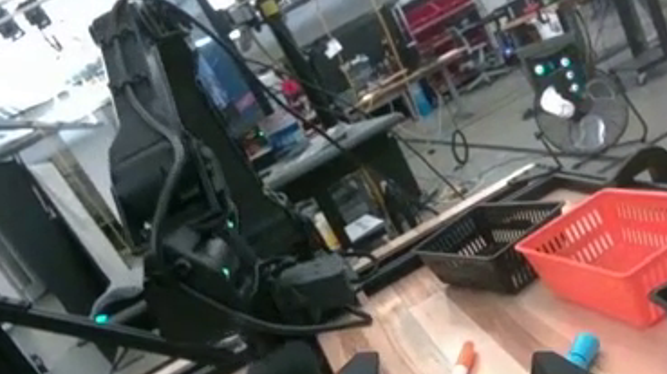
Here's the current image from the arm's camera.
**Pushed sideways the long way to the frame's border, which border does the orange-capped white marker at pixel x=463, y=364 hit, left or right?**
left

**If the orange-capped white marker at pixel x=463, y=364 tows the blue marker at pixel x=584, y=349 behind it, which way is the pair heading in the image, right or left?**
left

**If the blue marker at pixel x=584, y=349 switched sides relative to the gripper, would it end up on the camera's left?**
yes

